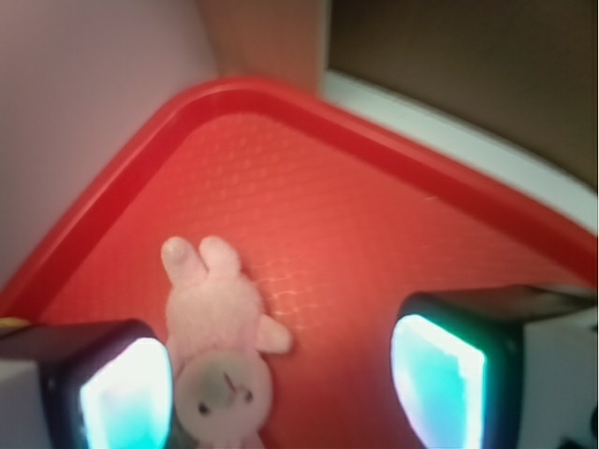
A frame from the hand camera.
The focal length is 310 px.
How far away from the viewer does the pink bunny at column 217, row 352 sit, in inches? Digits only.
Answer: 4.6
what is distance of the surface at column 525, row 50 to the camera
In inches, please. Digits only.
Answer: 5.3
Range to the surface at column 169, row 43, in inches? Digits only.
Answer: 6.6
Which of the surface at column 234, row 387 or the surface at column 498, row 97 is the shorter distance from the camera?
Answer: surface at column 234, row 387
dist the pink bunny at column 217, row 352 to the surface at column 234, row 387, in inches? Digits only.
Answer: 0.6
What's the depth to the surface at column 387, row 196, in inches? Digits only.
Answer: 6.5
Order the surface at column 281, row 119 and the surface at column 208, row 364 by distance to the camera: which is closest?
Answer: surface at column 208, row 364
